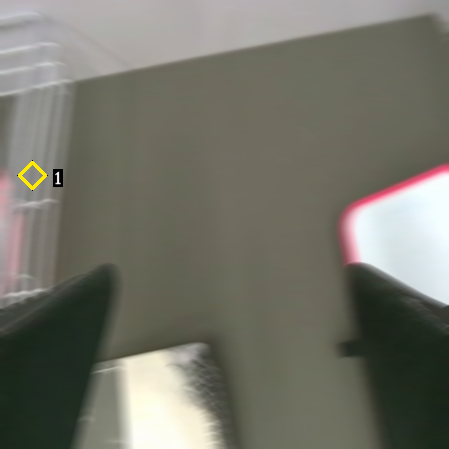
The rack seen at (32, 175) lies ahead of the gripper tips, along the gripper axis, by 27.6 cm.
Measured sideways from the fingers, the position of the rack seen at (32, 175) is 25.7 cm to the left.
